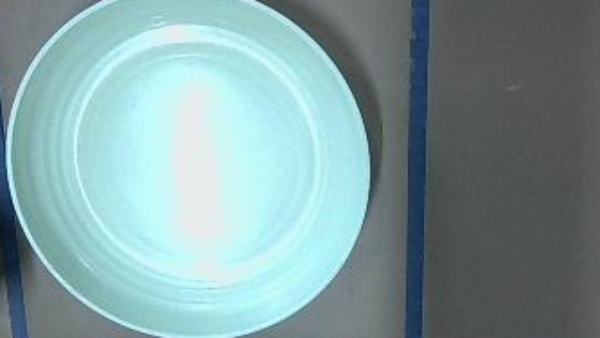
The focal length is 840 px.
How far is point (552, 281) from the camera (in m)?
0.482
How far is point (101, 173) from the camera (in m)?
0.472
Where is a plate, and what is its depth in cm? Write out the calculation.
Position in the image: (185, 144)
Opposite edges: (8, 161), (369, 161)
Size in the image = 369 - 8 = 361 px
Actual size: about 19.5 cm
Depth = focal length * actual size / size in the image = 840 * 19.5 / 361 = 45.4 cm
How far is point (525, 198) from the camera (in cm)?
46.9
